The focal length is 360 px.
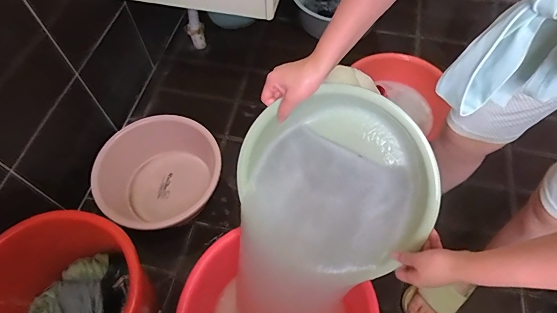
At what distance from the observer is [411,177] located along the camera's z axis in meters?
0.595

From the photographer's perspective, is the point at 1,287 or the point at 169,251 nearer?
the point at 1,287

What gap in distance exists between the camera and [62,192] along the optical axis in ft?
3.256

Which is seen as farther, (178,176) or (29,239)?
(178,176)

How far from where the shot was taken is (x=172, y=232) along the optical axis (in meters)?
1.079

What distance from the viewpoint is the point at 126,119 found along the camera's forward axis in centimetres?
127.1

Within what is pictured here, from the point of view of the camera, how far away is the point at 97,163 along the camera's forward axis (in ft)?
3.336

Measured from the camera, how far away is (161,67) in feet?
4.598

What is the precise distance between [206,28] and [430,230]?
115.6 cm

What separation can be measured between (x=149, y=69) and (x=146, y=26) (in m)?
0.155

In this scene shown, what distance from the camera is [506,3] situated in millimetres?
1516

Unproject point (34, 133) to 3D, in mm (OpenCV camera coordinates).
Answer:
(-581, -55, 857)

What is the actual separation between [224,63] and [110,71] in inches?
17.75

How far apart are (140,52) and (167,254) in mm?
701

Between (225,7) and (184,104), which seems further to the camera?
(184,104)

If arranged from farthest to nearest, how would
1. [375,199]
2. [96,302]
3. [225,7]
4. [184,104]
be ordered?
[184,104], [225,7], [96,302], [375,199]

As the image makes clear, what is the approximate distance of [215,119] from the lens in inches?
56.09

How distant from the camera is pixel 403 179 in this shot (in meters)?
0.607

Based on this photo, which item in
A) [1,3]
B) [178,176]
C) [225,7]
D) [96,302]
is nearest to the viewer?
[1,3]

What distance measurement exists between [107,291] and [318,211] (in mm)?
594

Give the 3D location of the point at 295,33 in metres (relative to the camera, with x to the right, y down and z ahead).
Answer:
(0.070, -0.515, 1.513)

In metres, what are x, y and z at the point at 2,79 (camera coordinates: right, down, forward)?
(-0.569, -0.158, 0.744)

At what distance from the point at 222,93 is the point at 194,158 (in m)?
0.409
